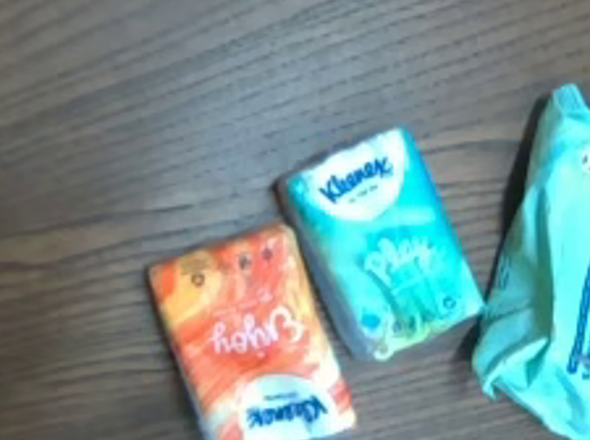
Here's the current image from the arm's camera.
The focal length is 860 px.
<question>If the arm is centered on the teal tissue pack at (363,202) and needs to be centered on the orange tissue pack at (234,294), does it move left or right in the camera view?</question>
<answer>Left</answer>
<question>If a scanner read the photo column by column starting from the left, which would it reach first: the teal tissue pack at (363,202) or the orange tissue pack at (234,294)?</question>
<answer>The orange tissue pack</answer>
